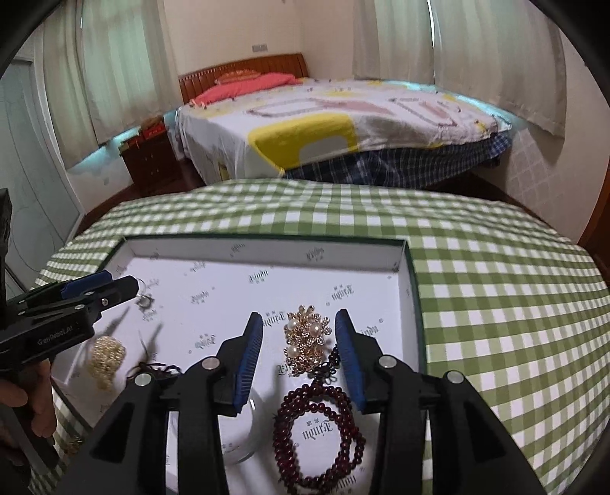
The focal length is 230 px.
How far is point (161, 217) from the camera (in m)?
0.327
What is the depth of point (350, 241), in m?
0.189
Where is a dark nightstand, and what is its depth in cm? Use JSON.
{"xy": [151, 162], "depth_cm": 160.2}
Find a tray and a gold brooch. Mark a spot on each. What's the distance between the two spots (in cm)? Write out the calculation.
Tray: at (204, 284), depth: about 21.6 cm
Gold brooch: at (305, 330), depth: about 15.5 cm
Offset in the image plane: about 10.0 cm
Depth offset = 21.6 - 15.5 = 6.1 cm
Distance = sqrt(offset in the image plane^2 + depth offset^2) = sqrt(10.0^2 + 6.1^2) = 11.7 cm
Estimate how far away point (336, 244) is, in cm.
19.3
